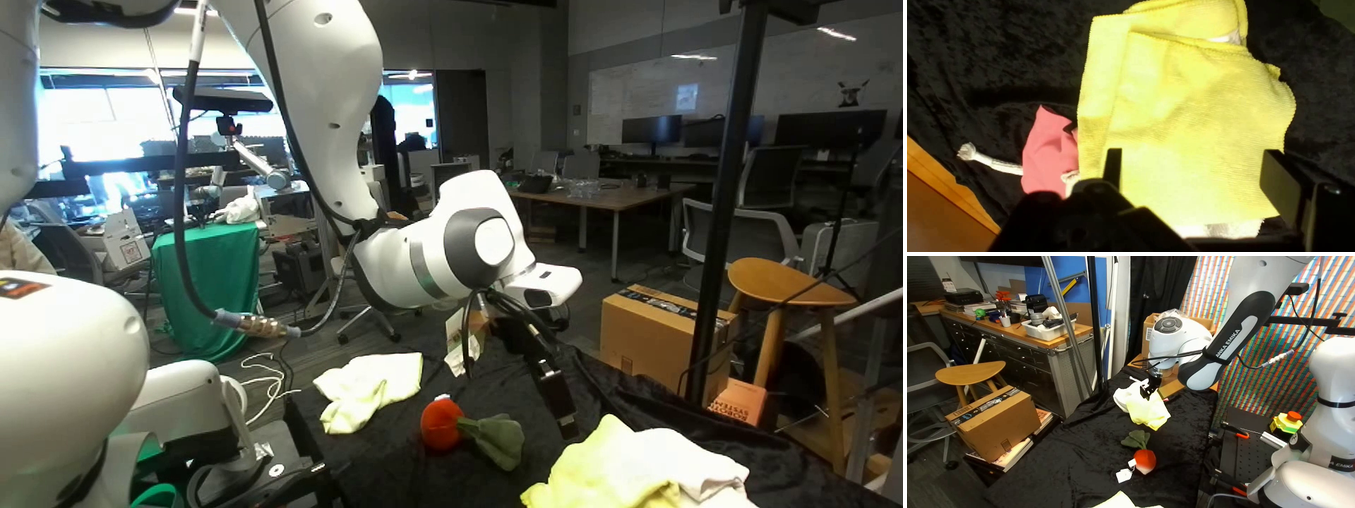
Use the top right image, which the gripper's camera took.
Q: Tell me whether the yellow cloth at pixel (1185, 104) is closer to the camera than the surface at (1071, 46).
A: Yes.
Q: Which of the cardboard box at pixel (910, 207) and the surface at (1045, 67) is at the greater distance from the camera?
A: Looks like the cardboard box at pixel (910, 207).
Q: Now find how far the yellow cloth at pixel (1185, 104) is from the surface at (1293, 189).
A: That's roughly 0.144 meters.
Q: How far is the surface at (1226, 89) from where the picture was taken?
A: It's 0.264 meters away.
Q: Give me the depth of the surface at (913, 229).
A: I'd say 0.472 meters.
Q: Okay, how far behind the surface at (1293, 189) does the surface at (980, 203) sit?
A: My estimate is 0.383 meters.
